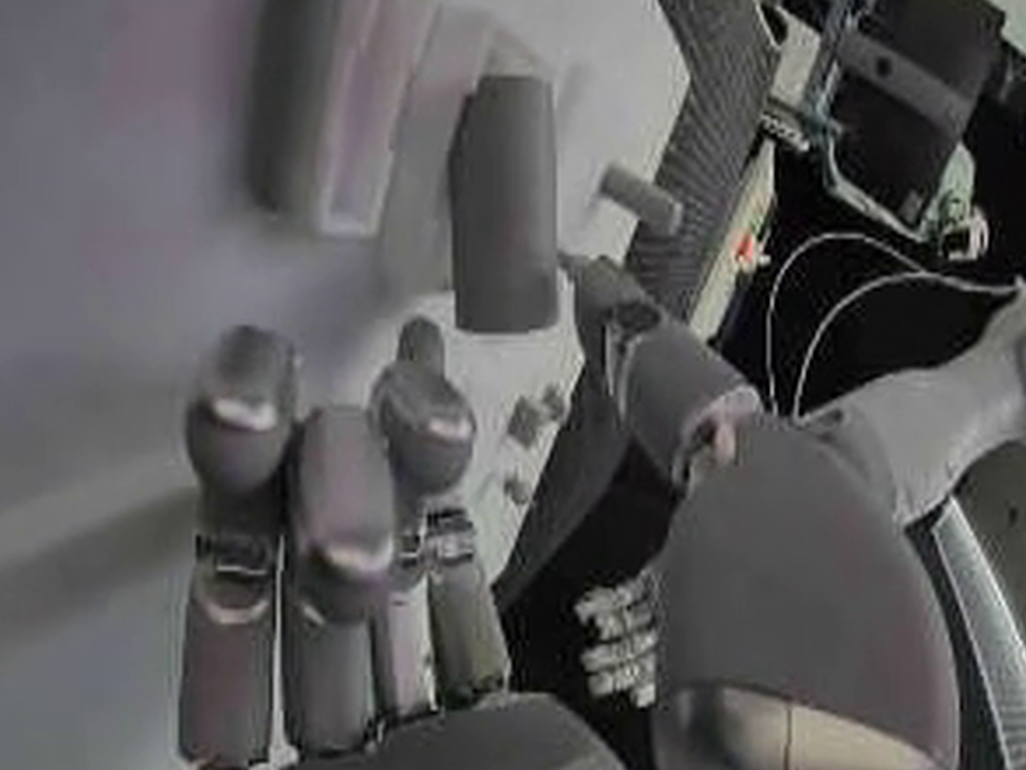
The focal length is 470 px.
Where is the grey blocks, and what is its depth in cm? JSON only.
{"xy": [505, 190], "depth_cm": 12.3}
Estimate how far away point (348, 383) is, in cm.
15.6
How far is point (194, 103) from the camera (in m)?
0.07
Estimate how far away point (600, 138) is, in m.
0.22
